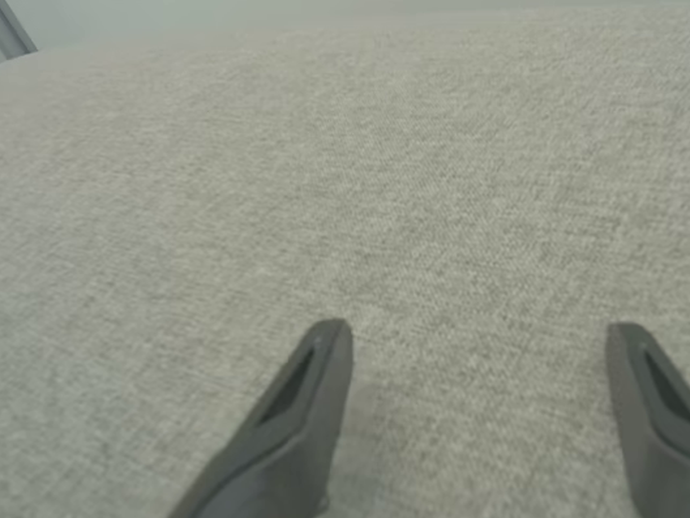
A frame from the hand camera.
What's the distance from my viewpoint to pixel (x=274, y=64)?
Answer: 10.2 in from the camera.
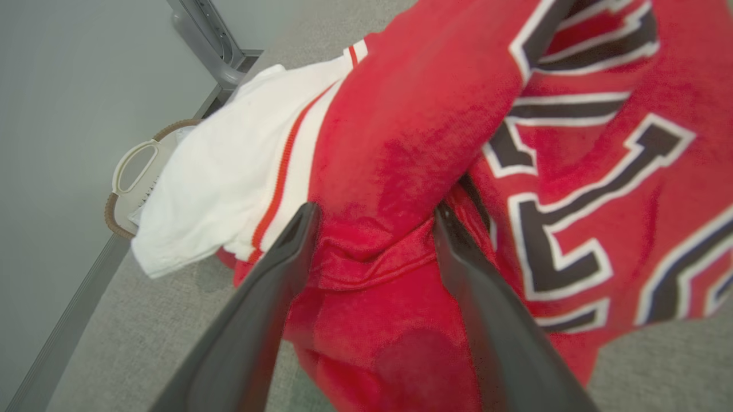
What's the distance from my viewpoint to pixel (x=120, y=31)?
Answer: 16.7 in from the camera.
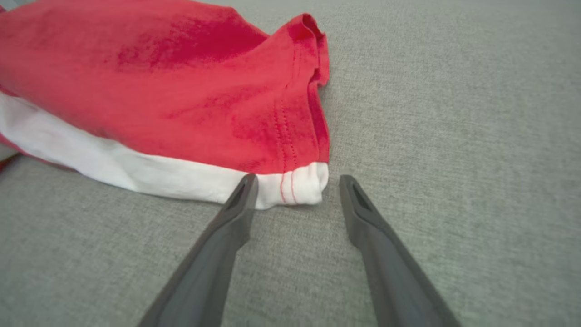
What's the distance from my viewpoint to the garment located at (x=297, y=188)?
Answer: 3.8 in from the camera.
